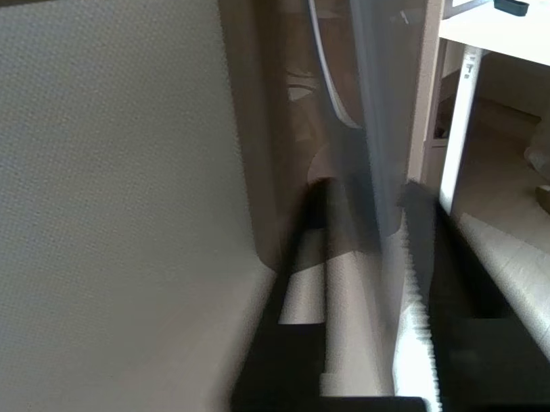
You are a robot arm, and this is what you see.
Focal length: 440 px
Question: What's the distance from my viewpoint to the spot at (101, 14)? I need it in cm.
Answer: Depth: 14.2 cm.

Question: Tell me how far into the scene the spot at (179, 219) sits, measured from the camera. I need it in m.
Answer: The spot at (179, 219) sits about 0.194 m away.

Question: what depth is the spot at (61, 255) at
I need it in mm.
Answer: Roughly 175 mm.

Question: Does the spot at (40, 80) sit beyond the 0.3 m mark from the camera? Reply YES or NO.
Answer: NO

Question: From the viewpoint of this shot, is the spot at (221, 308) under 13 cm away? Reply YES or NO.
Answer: NO

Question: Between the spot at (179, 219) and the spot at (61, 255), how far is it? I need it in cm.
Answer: Looks like 4.6 cm.

